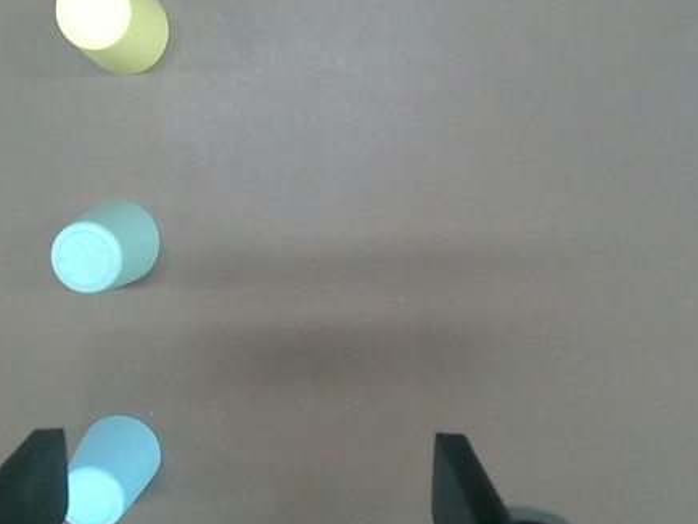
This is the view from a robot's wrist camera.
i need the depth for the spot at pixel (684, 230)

57.6 cm

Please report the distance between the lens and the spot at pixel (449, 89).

54.1 cm

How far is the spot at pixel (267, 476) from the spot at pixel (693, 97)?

51.4 cm

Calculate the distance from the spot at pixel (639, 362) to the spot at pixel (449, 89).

30.5 cm

